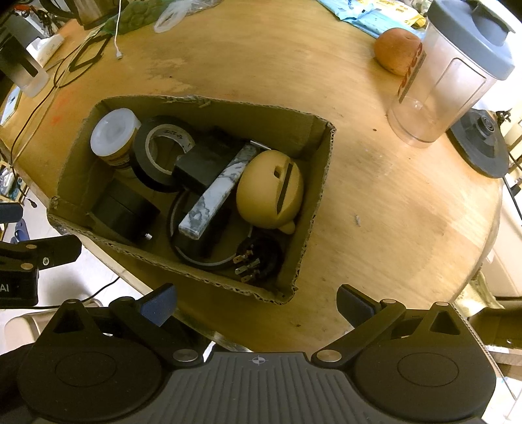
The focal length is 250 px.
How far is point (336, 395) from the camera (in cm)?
4.2
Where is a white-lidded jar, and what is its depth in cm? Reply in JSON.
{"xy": [112, 131], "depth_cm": 19.2}
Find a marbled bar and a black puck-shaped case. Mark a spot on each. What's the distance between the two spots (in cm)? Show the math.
Marbled bar: pixel (215, 195), depth ≈ 18.0 cm
Black puck-shaped case: pixel (125, 212), depth ≈ 18.2 cm
Difference across the image ≈ 7.8 cm
Depth difference = 18.2 - 18.0 = 0.2 cm
Straight-line distance = sqrt(difference across the image^2 + depth difference^2) = sqrt(7.8^2 + 0.2^2) = 7.8 cm
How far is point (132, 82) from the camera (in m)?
0.292
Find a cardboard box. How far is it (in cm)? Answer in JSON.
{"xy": [322, 170], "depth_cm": 16.1}
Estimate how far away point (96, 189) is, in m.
0.226
